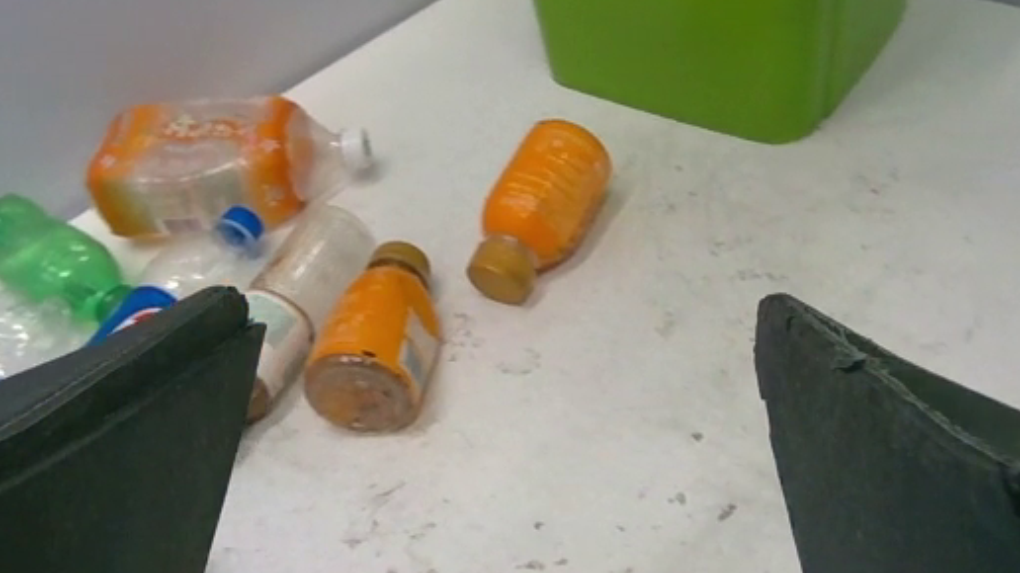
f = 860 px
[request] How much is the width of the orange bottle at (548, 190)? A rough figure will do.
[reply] Maybe 0.06 meters.
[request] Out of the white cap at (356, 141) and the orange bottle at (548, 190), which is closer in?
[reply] The orange bottle is closest.
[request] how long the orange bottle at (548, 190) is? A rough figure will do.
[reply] close to 0.12 meters
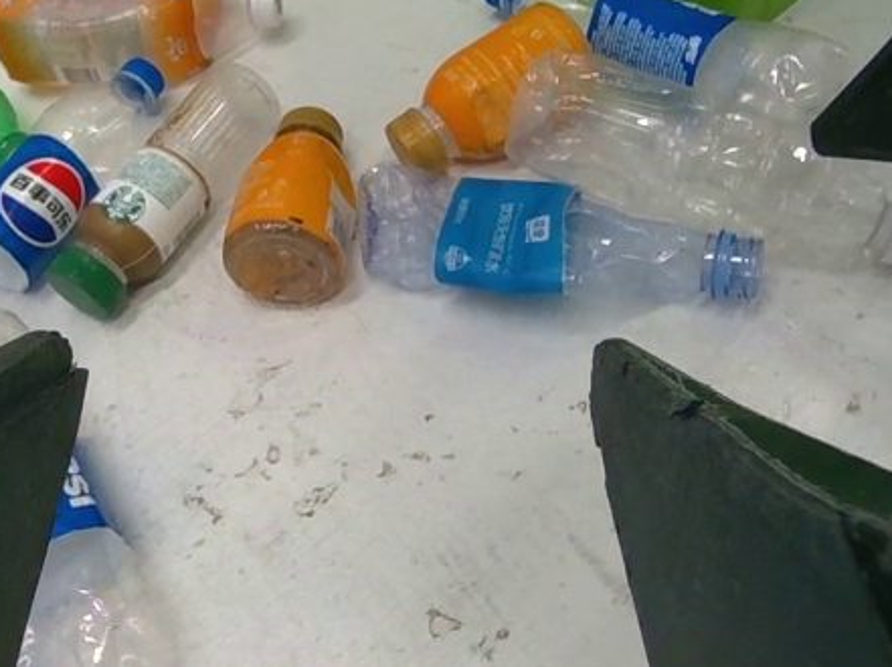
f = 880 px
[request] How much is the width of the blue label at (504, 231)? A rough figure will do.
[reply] Maybe 0.06 meters.
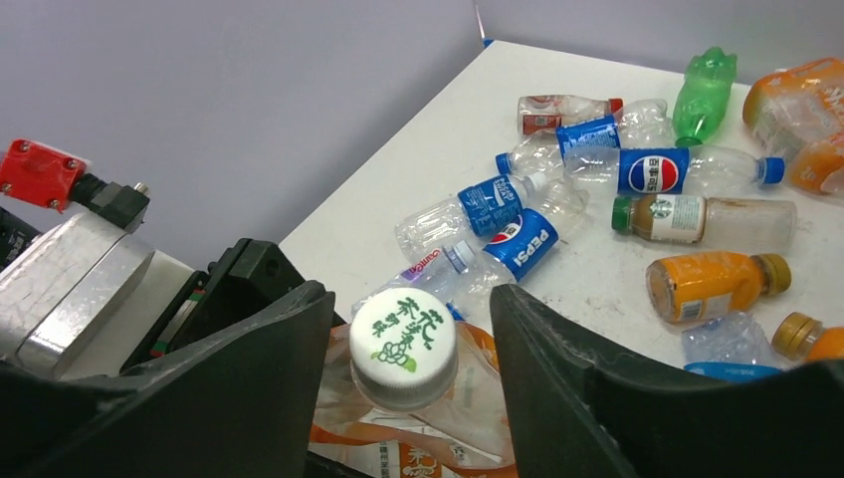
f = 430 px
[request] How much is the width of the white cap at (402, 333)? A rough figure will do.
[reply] Maybe 0.03 meters.
